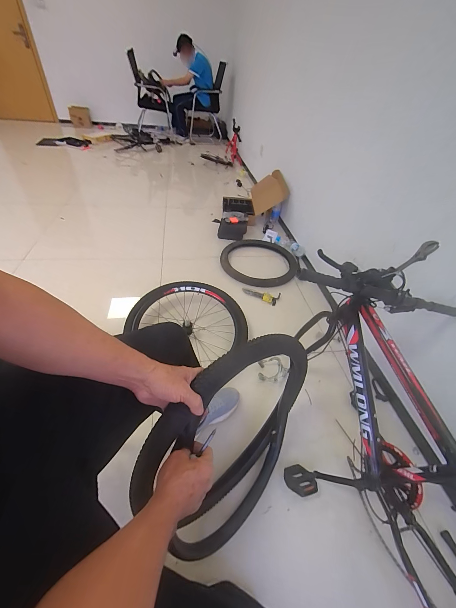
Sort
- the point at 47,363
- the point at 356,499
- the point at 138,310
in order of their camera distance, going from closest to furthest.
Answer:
the point at 47,363, the point at 356,499, the point at 138,310

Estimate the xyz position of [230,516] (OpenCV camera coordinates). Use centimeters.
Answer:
(0.6, 55.8, 67.9)

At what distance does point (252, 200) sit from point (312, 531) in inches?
80.43

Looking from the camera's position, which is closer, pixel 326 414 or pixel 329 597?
pixel 329 597

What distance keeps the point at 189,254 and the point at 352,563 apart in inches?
67.41

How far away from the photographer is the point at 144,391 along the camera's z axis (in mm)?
426

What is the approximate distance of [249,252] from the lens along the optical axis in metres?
1.70

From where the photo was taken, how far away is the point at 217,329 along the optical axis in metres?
1.15

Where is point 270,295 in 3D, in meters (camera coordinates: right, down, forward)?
(0.227, -0.045, 1.391)

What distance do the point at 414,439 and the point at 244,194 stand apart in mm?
2237

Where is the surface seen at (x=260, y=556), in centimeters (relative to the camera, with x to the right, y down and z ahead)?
(8.6, 66.3, 67.9)

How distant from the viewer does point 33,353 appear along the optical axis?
321 mm

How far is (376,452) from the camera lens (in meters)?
0.70

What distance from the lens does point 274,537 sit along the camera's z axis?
70.7cm

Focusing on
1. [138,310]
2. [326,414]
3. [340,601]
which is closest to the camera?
[340,601]

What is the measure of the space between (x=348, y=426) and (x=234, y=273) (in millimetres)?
929

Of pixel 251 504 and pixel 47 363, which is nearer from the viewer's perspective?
pixel 47 363

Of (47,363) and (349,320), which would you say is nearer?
(47,363)

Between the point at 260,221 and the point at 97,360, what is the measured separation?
186.2 centimetres

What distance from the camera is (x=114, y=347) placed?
389 mm

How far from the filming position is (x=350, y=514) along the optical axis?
0.74 meters

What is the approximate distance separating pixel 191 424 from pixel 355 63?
4.342 ft

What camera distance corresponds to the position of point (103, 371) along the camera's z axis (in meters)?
0.38
